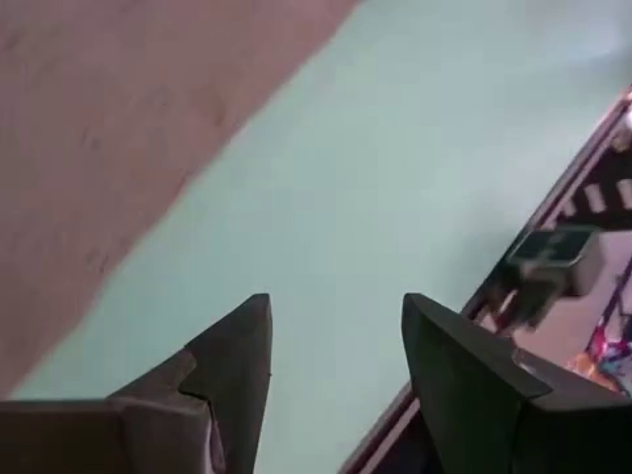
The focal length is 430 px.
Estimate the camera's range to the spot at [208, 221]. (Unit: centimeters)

Approximately 18.9 centimeters.

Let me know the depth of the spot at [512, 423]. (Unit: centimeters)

Approximately 6.1 centimeters.

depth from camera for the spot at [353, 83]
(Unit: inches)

Approximately 9.9 inches.

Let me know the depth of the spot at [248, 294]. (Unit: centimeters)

Approximately 19.8 centimeters.

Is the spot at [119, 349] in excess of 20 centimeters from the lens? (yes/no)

No.

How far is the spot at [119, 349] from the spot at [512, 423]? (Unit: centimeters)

Approximately 14.6 centimeters.

